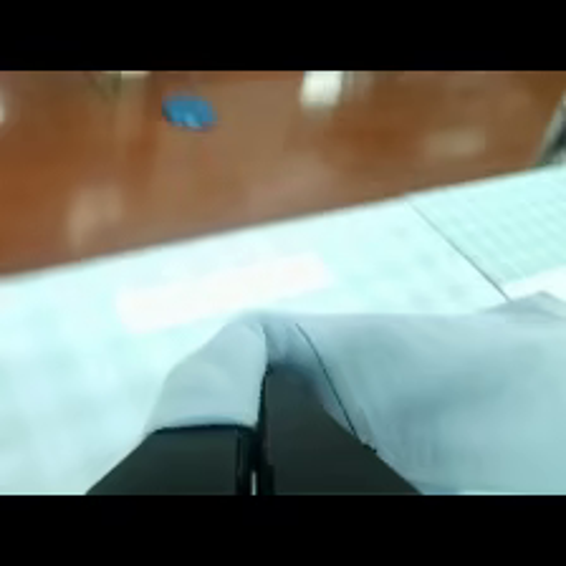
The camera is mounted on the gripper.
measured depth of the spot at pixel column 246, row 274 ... 90 cm
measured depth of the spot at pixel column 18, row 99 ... 166 cm
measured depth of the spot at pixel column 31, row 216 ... 136 cm
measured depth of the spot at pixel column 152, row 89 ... 186 cm
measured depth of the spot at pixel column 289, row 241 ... 97 cm
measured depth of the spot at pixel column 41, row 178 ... 146 cm
